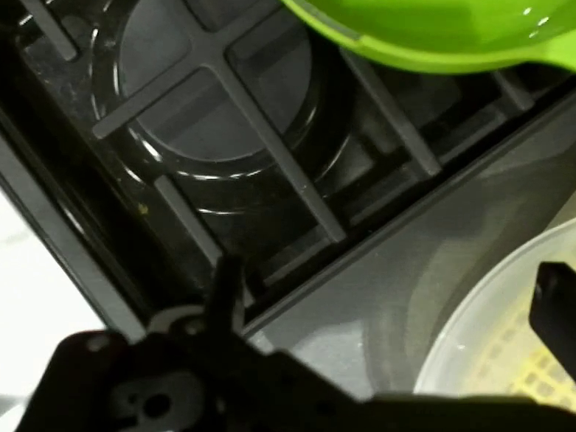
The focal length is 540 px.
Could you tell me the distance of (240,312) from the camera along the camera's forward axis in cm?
14.0

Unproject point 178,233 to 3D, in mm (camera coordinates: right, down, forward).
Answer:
(-71, 11, 352)

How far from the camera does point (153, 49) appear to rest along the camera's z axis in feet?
0.986

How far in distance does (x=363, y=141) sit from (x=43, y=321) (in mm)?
219

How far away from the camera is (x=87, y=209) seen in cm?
31.8

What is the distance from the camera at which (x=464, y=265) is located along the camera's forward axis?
0.293 m

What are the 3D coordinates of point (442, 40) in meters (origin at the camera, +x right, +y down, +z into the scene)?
(0.068, -0.078, 0.240)

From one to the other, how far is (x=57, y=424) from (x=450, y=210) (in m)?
0.242

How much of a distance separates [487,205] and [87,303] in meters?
0.233

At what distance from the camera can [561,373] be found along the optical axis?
20.0cm

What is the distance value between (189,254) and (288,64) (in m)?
0.138

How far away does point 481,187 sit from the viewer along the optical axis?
0.289 metres

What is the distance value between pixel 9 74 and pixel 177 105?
0.114m

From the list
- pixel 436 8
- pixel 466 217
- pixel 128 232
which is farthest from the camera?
pixel 128 232

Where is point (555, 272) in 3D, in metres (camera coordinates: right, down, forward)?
(0.074, 0.016, 0.148)

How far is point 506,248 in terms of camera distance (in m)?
0.292

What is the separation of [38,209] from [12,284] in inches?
2.54

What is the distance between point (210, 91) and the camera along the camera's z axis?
30.2 cm

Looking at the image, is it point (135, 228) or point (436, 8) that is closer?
point (436, 8)

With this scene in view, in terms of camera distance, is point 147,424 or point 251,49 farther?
point 251,49

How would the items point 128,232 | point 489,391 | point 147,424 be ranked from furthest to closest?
point 128,232
point 489,391
point 147,424

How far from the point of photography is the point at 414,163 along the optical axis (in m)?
0.288

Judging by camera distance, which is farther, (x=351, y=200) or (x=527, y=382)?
(x=351, y=200)
